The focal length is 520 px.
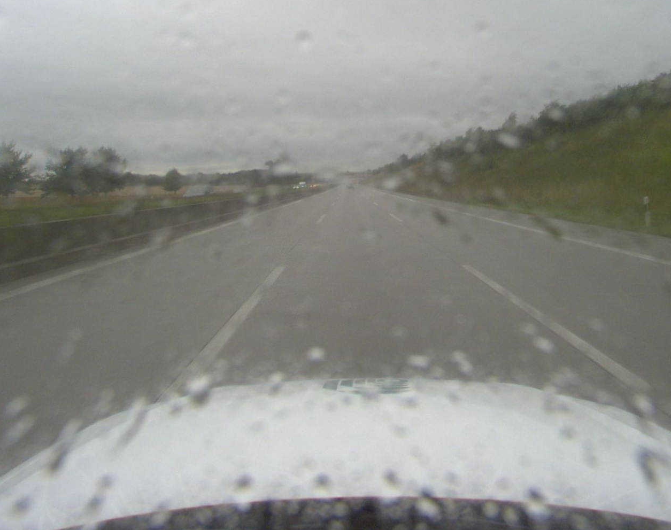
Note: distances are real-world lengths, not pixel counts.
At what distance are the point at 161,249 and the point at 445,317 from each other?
8981 millimetres

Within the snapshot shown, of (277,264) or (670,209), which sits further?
(670,209)

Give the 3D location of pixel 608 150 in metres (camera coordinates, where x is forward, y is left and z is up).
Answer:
(36.30, -20.03, 8.23)

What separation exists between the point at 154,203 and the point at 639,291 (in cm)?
1639

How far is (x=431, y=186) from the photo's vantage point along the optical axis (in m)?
64.5

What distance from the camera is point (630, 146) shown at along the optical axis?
33.4 m

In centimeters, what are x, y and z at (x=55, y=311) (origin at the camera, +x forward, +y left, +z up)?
(677, 345, -53)

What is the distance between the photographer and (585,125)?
53.1m

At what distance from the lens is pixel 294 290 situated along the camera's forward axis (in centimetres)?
776

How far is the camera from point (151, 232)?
50.1ft

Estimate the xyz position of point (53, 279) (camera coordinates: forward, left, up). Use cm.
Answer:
(925, 479, -18)

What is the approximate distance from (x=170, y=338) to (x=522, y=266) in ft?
20.9

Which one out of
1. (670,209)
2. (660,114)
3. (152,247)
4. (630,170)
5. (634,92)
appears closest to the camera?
(152,247)

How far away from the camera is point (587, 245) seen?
481 inches

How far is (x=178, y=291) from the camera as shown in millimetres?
7712

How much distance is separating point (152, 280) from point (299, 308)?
351 cm

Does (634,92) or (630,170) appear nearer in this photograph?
(630,170)

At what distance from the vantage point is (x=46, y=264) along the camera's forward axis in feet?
33.3

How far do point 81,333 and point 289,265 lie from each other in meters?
4.83

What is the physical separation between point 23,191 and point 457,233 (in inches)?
2323

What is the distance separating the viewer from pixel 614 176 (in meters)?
29.0

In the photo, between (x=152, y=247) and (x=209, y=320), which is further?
(x=152, y=247)

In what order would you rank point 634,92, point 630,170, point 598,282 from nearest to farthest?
1. point 598,282
2. point 630,170
3. point 634,92
